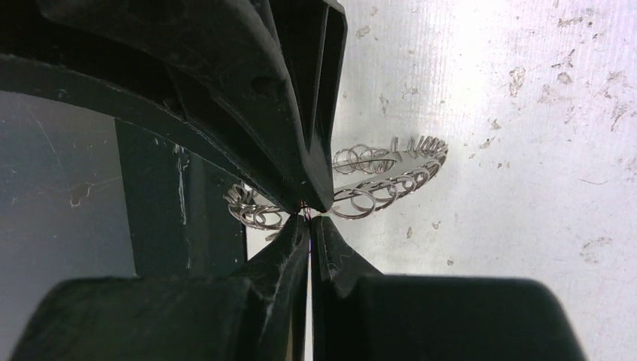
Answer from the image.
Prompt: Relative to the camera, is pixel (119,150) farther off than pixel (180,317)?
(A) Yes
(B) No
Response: (A) Yes

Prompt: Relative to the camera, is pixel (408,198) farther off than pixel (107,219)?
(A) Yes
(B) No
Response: (B) No

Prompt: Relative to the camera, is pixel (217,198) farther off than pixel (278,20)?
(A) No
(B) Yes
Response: (B) Yes

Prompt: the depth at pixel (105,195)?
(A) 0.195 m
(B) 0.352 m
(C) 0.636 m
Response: (B) 0.352 m

